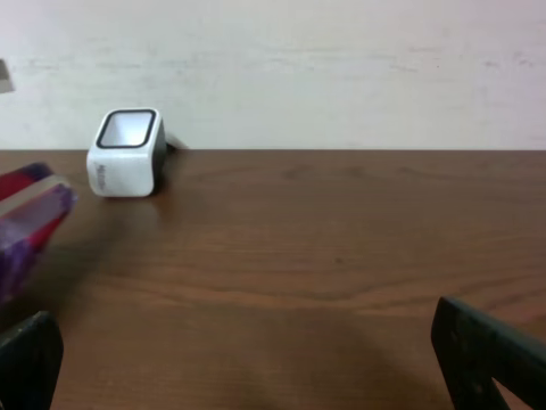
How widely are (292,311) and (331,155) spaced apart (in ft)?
1.075

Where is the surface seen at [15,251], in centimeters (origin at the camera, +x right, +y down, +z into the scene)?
(-19.2, 3.5, 25.7)

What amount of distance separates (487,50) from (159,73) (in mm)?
462

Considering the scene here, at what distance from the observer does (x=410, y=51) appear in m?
0.527

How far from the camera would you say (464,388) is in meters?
0.089

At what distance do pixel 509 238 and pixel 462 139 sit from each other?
231 millimetres

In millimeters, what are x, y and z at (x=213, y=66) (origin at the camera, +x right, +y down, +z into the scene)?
(-89, -205, 539)

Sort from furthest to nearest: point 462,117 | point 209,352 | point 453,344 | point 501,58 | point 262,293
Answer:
1. point 462,117
2. point 501,58
3. point 262,293
4. point 209,352
5. point 453,344

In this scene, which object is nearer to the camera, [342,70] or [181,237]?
[181,237]

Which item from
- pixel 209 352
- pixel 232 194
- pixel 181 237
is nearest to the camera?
pixel 209 352

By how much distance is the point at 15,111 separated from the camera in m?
0.580

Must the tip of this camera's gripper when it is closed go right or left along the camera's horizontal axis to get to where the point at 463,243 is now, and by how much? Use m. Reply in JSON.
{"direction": "right", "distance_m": 0.205}

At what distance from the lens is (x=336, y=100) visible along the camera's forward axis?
564 mm

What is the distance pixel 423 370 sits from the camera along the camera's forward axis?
0.901ft

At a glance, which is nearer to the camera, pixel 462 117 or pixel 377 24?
pixel 377 24

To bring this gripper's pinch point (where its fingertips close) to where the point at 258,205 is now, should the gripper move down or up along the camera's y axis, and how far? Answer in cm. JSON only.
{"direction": "up", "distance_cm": 3.4}

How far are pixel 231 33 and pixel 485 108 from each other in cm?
38.4

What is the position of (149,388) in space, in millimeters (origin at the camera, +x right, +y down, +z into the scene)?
(-88, 131, 254)

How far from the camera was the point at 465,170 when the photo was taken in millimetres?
546

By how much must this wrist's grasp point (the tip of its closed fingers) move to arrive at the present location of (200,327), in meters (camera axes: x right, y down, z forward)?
(-0.051, 0.067, 0.208)

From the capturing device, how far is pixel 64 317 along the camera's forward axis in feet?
1.006

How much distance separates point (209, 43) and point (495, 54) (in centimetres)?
39.2

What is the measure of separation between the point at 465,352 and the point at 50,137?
68.8 cm

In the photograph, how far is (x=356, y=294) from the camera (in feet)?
1.108

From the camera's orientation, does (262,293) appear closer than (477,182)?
Yes

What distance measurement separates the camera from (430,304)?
1.076 ft

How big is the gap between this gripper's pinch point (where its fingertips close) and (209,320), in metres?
0.228
